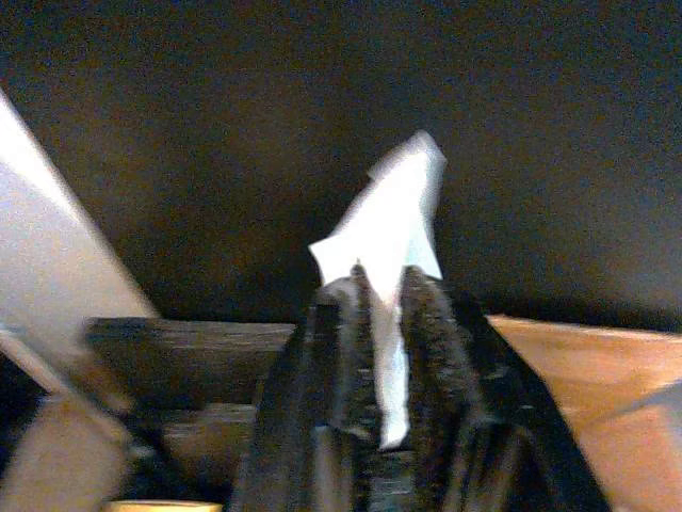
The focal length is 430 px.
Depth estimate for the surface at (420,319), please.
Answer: 8.4 centimeters.
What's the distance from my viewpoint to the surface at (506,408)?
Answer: 6.2 centimeters.
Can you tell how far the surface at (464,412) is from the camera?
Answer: 6.3 centimeters.
